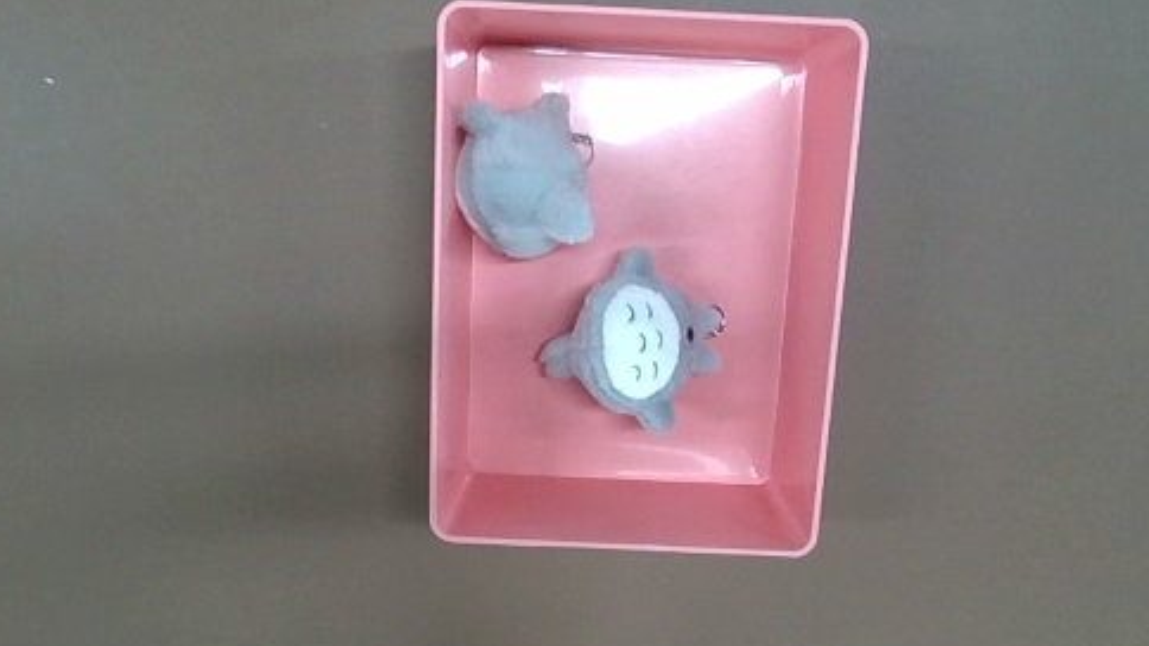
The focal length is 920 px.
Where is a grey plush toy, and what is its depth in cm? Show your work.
Position in the image: (635, 345)
Endpoints: (598, 400), (683, 294)
Size in pixels = √((683 − 598)² + (400 − 294)²) = 136 px
Physical size ≈ 8.7 cm
Distance = focal length × physical size / size in pixels = 920 × 8.7 / 136 = 58.9 cm
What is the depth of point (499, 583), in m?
0.682
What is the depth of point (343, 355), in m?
0.647
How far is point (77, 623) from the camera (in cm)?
69.1
